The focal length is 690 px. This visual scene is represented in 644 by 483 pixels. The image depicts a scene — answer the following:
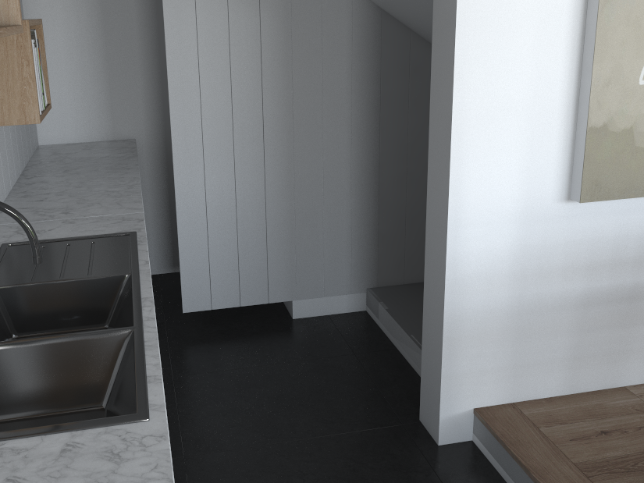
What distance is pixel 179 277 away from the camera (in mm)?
4331

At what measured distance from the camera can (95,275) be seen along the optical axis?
6.57 ft

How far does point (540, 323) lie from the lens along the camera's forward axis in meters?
2.69

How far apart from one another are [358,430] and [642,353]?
115 centimetres

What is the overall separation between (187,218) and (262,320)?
2.37ft

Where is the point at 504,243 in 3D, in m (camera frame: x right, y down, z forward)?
(0.65, 0.00, 2.54)

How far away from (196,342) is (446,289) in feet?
4.91

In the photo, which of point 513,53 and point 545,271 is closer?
point 513,53

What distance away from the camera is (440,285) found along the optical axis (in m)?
2.57

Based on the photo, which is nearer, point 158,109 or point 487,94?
point 487,94

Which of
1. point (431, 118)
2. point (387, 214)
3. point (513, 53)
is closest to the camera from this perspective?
point (513, 53)

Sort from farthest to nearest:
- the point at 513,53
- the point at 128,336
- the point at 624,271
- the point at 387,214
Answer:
the point at 387,214 → the point at 624,271 → the point at 513,53 → the point at 128,336

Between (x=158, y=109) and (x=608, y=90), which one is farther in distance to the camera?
(x=158, y=109)

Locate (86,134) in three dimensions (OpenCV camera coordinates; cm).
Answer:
(-141, -64, 398)

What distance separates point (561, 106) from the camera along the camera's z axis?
243 centimetres

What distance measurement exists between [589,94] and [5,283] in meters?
1.96

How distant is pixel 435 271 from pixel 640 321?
34.0 inches

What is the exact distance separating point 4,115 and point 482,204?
5.48 ft

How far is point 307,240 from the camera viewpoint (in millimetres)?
3649

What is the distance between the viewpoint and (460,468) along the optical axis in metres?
2.62

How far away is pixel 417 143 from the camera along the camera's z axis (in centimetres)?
365

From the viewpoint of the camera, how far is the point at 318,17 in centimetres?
329

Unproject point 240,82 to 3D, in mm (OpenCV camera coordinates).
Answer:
(-394, -773, 3285)
